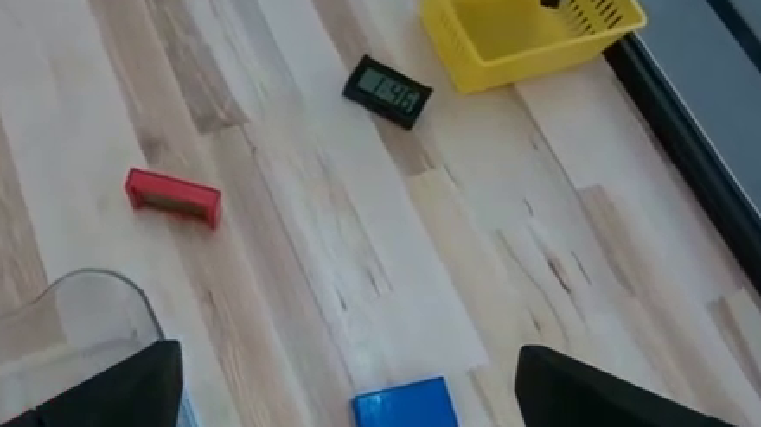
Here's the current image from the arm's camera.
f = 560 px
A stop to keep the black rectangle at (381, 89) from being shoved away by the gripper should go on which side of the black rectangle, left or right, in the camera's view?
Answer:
right
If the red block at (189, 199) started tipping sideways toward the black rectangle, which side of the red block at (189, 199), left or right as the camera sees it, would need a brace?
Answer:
right
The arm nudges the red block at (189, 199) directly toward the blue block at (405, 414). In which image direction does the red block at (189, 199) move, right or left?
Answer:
right
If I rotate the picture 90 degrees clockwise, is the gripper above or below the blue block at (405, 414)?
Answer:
above
